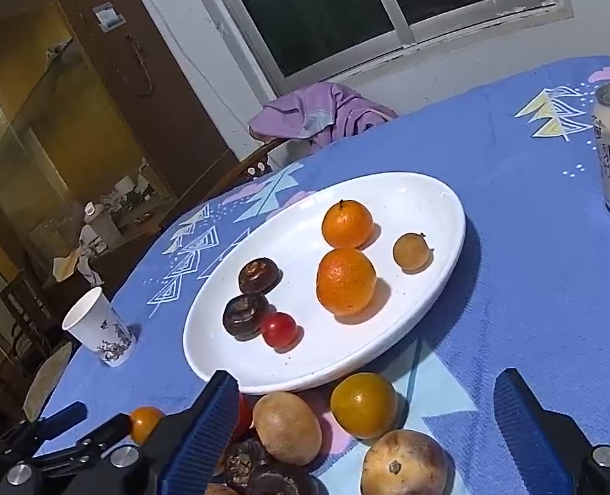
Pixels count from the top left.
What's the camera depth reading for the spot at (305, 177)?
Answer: It's about 582 mm away.
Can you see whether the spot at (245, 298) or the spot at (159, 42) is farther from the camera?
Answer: That's the spot at (159, 42).
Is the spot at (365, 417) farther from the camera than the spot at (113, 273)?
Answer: No
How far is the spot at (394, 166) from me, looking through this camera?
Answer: It's roughly 467 mm from the lens.
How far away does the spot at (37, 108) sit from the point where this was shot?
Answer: About 1307 mm from the camera.
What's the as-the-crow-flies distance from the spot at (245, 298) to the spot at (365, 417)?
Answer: Somewhere around 175 mm.
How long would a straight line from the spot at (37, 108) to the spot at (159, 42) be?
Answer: I'd say 563 mm.
